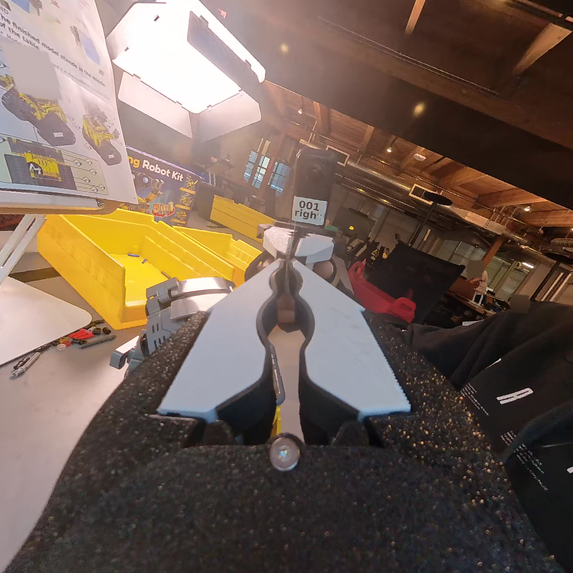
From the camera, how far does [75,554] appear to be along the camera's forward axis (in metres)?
0.04

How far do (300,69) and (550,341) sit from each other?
14.685 feet

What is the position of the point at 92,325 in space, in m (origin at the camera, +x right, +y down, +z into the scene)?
(-0.262, 0.054, 0.359)

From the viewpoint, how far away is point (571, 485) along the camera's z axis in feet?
0.65

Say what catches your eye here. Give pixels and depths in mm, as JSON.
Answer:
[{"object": "grey-and-yellow model", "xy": [169, 300], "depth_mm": 195}, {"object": "counter", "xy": [31, 432], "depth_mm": 222}, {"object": "thin sheet", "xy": [290, 247], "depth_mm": 187}]

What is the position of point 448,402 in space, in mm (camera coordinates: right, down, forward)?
(41, 30, 65)

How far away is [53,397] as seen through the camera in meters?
0.26

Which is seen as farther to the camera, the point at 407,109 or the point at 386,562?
the point at 407,109

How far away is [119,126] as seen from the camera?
37.1 centimetres

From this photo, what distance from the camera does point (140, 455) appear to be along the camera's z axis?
0.182ft

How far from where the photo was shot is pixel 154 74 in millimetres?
596

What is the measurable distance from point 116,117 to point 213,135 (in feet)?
1.21

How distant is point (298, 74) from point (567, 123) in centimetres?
332.5

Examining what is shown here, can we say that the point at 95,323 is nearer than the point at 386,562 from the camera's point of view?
No

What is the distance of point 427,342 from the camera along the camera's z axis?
414 mm

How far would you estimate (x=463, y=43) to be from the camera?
2.91 meters

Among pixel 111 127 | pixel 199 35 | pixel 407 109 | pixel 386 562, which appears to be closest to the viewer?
pixel 386 562

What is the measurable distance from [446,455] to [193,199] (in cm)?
80.6
